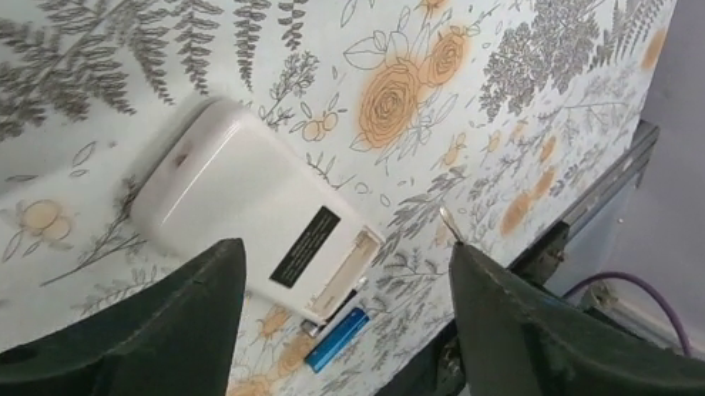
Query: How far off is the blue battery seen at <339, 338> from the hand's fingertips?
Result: around 0.173 metres
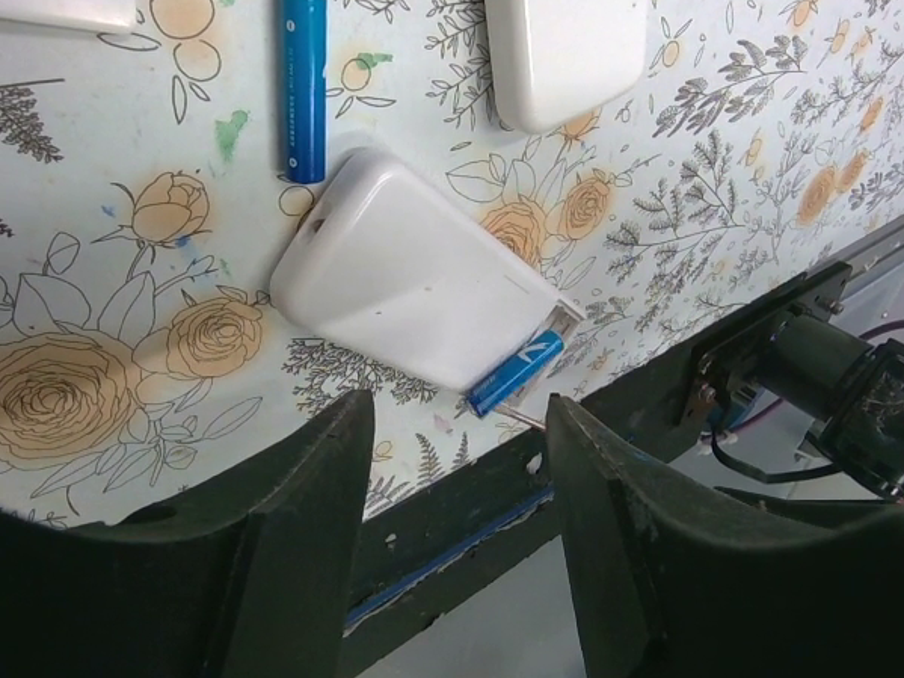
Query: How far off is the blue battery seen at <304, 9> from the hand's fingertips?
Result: around 0.098 metres
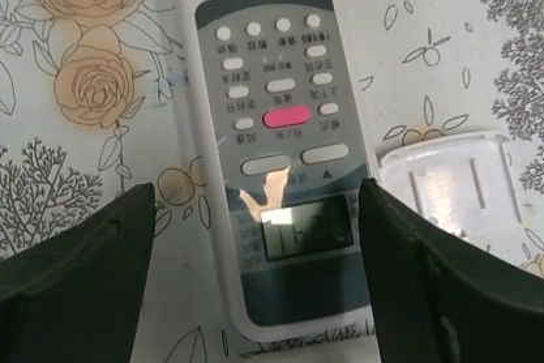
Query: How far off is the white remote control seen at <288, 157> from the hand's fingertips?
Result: around 0.016 metres
